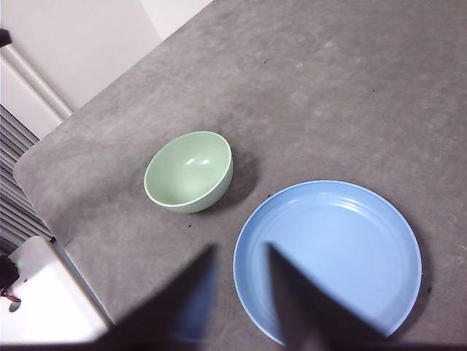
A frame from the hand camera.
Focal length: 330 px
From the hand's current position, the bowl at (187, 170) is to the left.
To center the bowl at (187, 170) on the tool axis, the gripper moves 83 millimetres left and 112 millimetres down.
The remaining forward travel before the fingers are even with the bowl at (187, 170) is 391 millimetres.
